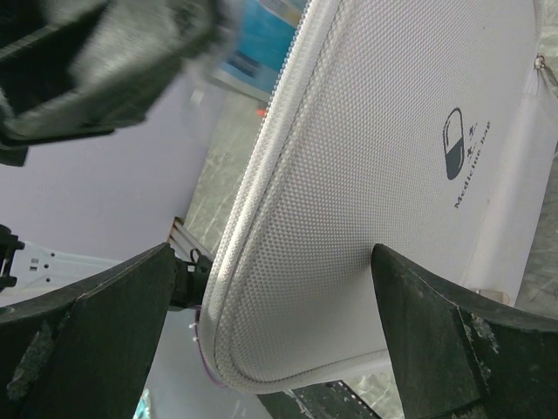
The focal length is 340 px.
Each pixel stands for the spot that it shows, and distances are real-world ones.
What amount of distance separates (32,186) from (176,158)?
0.301 m

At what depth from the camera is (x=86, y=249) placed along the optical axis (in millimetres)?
791

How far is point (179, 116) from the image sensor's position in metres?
0.818

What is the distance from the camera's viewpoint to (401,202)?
0.498 feet

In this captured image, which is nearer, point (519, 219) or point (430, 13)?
point (430, 13)

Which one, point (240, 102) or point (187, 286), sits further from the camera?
point (240, 102)

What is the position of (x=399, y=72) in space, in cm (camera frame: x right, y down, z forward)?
(4.4, -5.3, 13.3)

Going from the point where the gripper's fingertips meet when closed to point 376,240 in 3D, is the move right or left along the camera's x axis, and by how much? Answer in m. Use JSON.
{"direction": "right", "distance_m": 0.043}

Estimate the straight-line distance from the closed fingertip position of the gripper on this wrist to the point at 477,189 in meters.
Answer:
0.146

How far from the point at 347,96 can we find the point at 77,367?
108 millimetres

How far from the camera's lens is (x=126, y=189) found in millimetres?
800

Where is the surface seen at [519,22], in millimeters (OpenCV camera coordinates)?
(143, -114, 208)

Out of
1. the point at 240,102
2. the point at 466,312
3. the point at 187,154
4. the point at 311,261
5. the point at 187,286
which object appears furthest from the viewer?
the point at 187,154

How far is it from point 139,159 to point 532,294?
2.528 ft

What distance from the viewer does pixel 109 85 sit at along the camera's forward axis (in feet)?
0.354

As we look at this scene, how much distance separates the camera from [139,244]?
86.0 cm

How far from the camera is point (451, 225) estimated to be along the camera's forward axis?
195 millimetres

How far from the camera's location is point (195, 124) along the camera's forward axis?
847 millimetres

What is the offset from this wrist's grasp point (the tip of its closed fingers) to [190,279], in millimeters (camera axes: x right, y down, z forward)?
(-163, 108, 455)

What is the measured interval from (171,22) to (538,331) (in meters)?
0.112

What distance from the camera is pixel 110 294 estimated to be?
0.093 m

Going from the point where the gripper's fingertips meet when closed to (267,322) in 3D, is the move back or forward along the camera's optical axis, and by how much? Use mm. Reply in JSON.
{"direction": "back", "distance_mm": 30}

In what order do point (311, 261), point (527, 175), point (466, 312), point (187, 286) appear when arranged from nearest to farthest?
point (466, 312) < point (311, 261) < point (527, 175) < point (187, 286)

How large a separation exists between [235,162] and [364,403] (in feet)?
1.671

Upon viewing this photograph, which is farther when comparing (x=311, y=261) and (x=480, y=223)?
(x=480, y=223)

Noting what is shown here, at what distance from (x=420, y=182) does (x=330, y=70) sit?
7.9cm

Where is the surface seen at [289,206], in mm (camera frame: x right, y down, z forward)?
(1, 0, 109)
